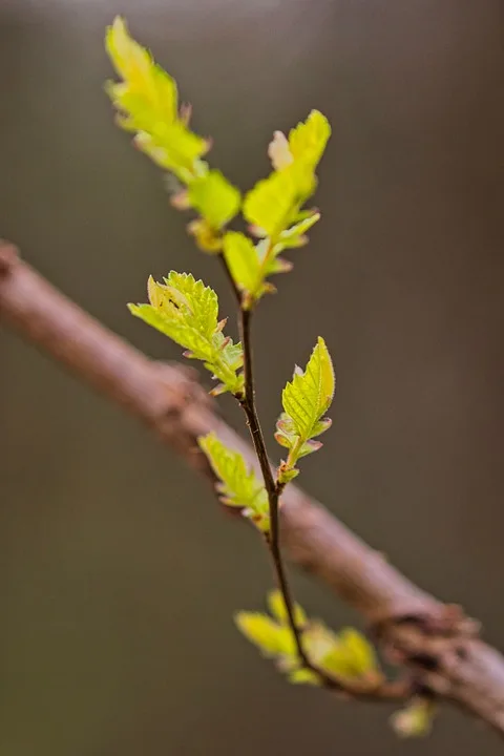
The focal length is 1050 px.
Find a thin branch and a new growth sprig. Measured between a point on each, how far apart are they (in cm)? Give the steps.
Thin branch: at (268, 483), depth ≈ 15.9 cm
New growth sprig: at (232, 359), depth ≈ 14.5 cm
Gap across the image ≈ 1.9 cm
Depth gap = 15.9 - 14.5 = 1.4 cm
Distance = √(gap across the image² + depth gap²) = √(1.9² + 1.4²) = 2.4 cm
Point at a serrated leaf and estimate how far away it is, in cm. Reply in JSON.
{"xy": [151, 105], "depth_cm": 12.0}
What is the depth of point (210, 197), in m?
0.122
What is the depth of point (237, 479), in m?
0.178
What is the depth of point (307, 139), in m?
0.125
